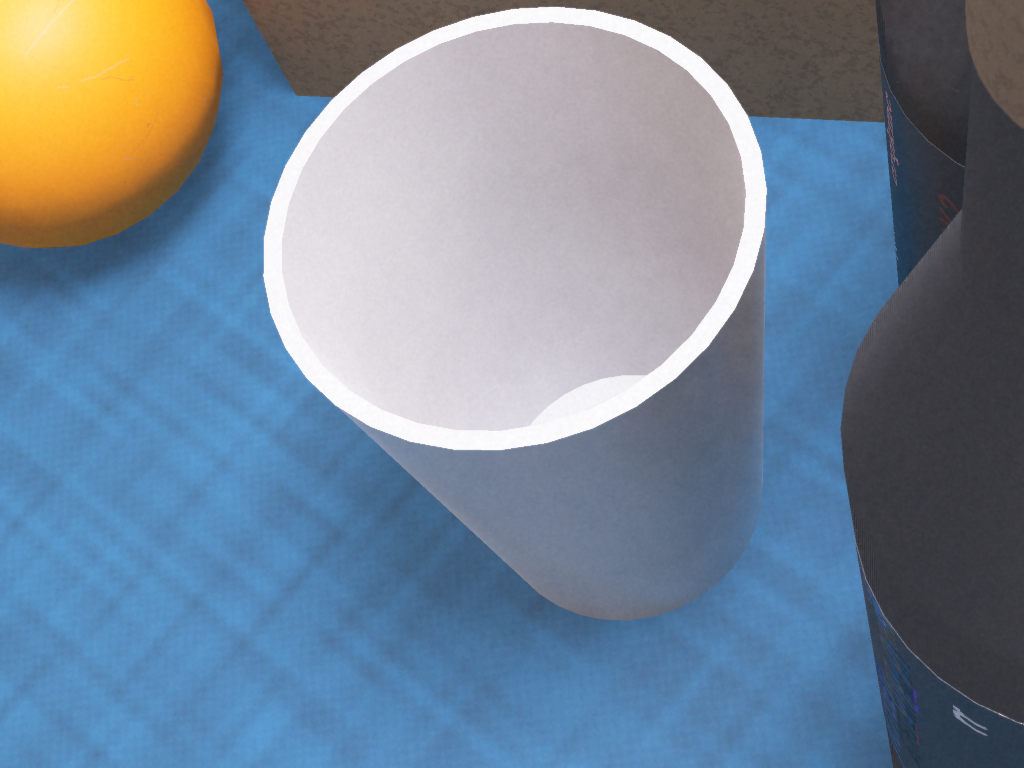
Work out how far the cup at <543, 295> is from the camera's viewpoint. (in millimeters) Answer: Approximately 353 millimetres
Work out how far the surface at <881, 608> is from the camera's viewpoint. (in millimeters) Answer: Approximately 228 millimetres
Work out how far the surface at <562, 384> is from the camera's viewpoint. (in millimeters) Answer: Approximately 376 millimetres
Work out how far the surface at <838, 57> is from the camera's viewpoint. (in millimeters) Answer: Approximately 378 millimetres
Work out how far the surface at <663, 347> is from the camera's viewpoint. (in millimeters) Answer: Approximately 365 millimetres
Work out how far the surface at <1006, 323> is from the camera's viewpoint. (in millimeters) Answer: Approximately 168 millimetres
distance from camera to the surface at <724, 158>, in millimeters? Answer: Approximately 287 millimetres
